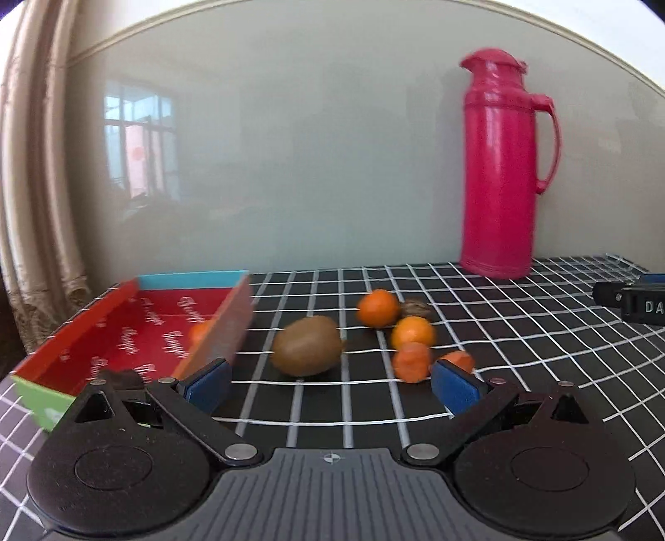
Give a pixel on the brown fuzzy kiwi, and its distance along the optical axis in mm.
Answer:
(307,345), 253 mm

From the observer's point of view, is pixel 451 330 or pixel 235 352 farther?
pixel 451 330

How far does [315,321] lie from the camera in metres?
0.27

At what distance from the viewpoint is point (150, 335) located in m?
0.33

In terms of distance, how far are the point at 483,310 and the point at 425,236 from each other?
0.23 metres

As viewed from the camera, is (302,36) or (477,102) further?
(302,36)

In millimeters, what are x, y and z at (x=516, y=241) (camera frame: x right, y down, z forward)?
(298, -73, 438)

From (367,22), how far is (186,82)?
35.1 centimetres

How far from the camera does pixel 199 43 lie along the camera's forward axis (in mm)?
411

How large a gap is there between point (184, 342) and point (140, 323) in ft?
0.34

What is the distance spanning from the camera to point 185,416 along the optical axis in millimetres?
72

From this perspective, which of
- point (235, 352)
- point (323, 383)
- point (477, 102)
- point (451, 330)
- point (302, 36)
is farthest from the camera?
point (302, 36)

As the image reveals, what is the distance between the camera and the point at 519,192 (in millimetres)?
412

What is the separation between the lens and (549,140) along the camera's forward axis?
0.48 m

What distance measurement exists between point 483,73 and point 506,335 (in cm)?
40.9

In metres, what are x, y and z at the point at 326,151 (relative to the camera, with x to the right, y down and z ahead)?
(-0.010, -0.232, 0.500)

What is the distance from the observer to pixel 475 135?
16.43 inches

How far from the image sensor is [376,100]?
0.47 meters
